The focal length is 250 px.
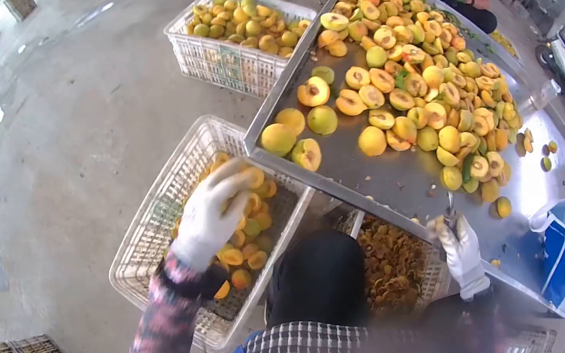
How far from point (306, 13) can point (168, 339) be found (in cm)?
111.6

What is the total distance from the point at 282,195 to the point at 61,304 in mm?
1039

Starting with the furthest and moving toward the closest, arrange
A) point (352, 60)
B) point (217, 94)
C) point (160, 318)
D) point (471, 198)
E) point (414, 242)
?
point (217, 94)
point (414, 242)
point (352, 60)
point (471, 198)
point (160, 318)

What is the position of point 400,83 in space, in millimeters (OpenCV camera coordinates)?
(299, -236, 538)

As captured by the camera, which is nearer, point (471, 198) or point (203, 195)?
point (203, 195)

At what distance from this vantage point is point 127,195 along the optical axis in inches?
31.47

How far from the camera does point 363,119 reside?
54.2 centimetres

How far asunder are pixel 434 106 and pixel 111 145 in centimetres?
115.1

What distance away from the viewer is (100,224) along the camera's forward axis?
0.75 metres

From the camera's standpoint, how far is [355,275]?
38.4cm

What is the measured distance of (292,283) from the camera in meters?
0.41

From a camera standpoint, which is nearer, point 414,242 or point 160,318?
point 160,318

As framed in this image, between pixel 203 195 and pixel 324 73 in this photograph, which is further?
pixel 324 73

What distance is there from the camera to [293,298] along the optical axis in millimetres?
400

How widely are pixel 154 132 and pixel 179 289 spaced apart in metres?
0.80

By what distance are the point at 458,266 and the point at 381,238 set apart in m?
0.44

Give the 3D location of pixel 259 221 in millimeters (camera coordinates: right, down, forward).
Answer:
(-73, 141, 763)

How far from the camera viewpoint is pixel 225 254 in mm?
671

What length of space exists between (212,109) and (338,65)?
21.77 inches

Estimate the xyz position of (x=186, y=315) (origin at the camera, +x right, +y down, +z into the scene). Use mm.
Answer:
(-139, 204, 301)

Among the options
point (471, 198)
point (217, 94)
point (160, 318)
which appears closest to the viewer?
point (160, 318)

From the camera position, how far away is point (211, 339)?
480 mm

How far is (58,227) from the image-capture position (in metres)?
0.69
